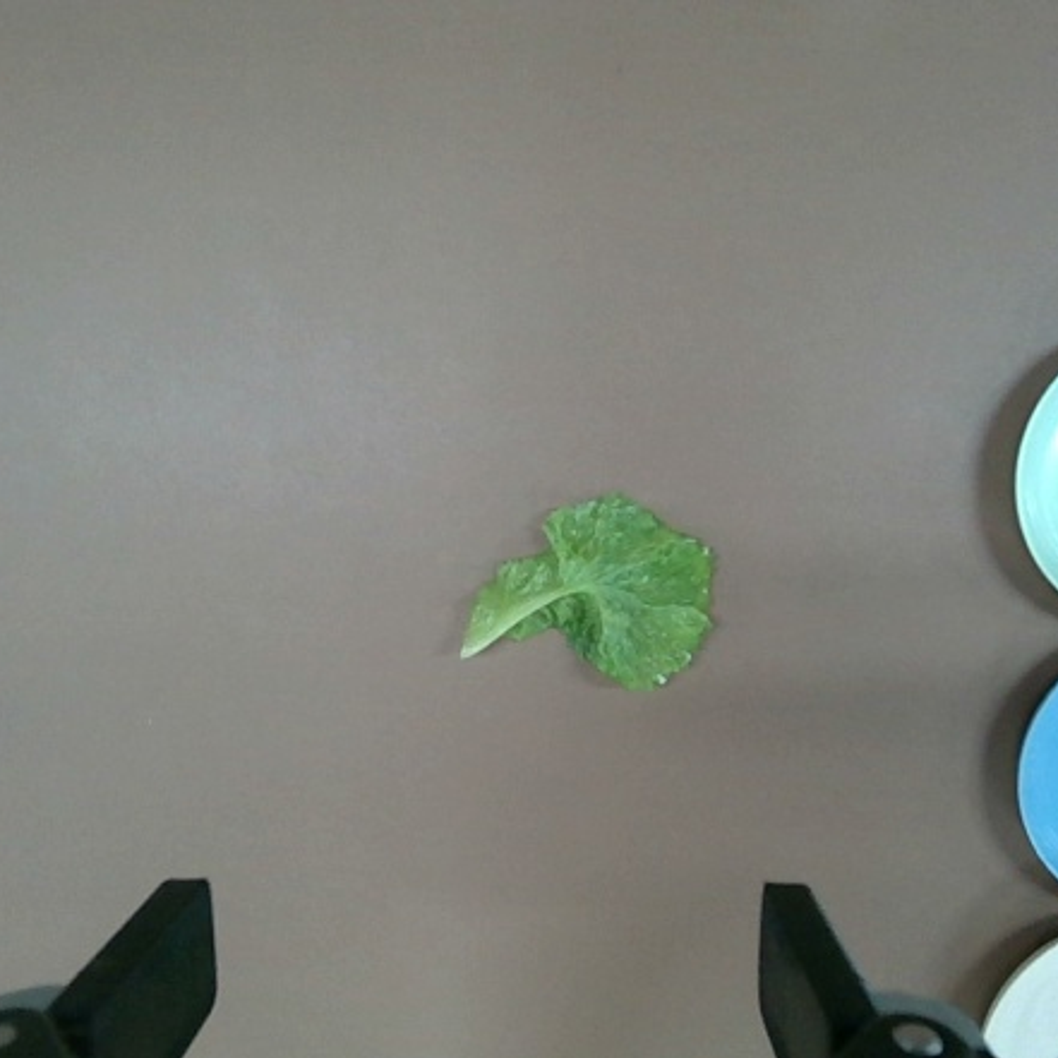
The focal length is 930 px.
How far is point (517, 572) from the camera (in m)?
0.619
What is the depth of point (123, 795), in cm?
64.7
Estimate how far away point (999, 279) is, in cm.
60.0
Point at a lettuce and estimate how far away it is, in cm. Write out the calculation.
Position in the image: (620, 581)
Edges: (500, 567), (709, 608)
Size in pixels = sqrt((709 - 500)**2 + (608 - 567)**2) = 213 px
Real size ~ 14.1 cm
Distance from the camera = focal length * real size / size in pixels = 930 * 14.1 / 213 = 61.6 cm
